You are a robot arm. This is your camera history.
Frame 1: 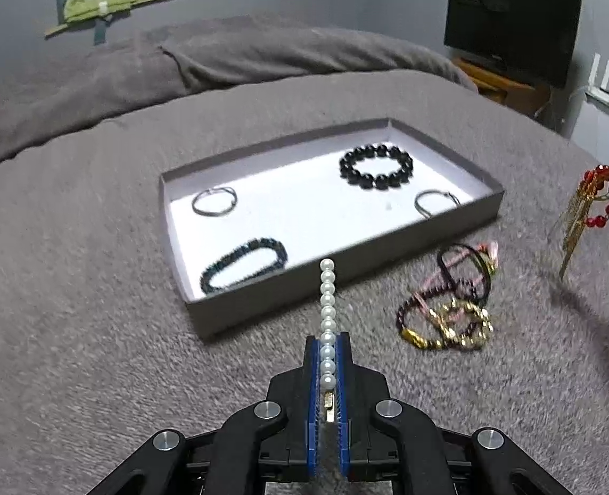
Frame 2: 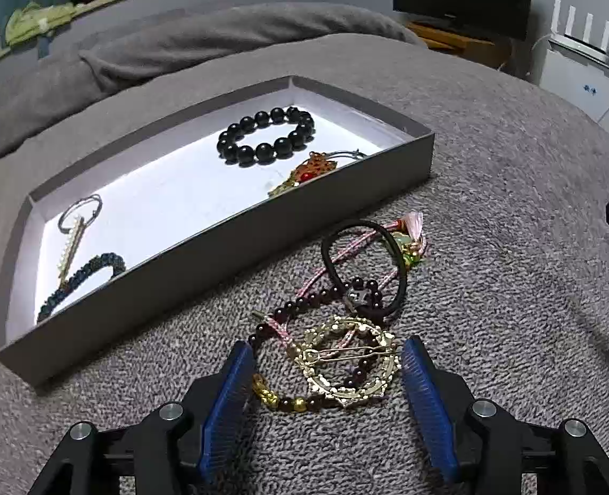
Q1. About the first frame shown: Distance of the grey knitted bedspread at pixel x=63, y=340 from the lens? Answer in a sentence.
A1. The picture puts the grey knitted bedspread at pixel x=63, y=340 at a depth of 20.3 centimeters.

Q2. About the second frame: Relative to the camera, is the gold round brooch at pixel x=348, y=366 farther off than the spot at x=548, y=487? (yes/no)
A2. Yes.

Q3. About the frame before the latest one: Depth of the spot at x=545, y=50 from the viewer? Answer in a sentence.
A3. The distance from the camera to the spot at x=545, y=50 is 87.4 centimeters.

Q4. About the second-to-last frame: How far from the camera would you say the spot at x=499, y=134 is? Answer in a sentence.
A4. The distance between the lens and the spot at x=499, y=134 is 45.3 centimeters.

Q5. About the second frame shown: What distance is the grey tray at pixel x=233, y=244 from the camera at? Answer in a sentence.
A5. As far as I can tell, the grey tray at pixel x=233, y=244 is 15.4 centimeters from the camera.

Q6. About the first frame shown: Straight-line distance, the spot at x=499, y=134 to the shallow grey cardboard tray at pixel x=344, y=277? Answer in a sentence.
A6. The Euclidean distance from the spot at x=499, y=134 to the shallow grey cardboard tray at pixel x=344, y=277 measures 42.8 centimeters.

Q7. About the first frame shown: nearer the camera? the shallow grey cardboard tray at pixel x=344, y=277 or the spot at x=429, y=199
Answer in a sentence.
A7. Of the two, the shallow grey cardboard tray at pixel x=344, y=277 and the spot at x=429, y=199, the one nearest the camera is the shallow grey cardboard tray at pixel x=344, y=277.

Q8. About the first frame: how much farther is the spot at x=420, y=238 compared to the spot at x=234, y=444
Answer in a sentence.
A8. The range offset of the spot at x=420, y=238 beyond the spot at x=234, y=444 is 17.9 centimeters.

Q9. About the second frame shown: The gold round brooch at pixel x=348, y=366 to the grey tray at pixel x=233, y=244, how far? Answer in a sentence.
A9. The Euclidean distance from the gold round brooch at pixel x=348, y=366 to the grey tray at pixel x=233, y=244 measures 7.7 centimeters.

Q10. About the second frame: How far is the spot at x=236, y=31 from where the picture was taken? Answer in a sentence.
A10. Looking through the camera, the spot at x=236, y=31 is about 59.8 centimeters away.

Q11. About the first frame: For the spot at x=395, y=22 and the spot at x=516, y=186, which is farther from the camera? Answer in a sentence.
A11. Out of the spot at x=395, y=22 and the spot at x=516, y=186, the one further from the camera is the spot at x=395, y=22.

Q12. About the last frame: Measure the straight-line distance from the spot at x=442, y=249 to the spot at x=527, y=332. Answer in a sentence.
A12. The spot at x=442, y=249 and the spot at x=527, y=332 are 6.5 centimeters apart.

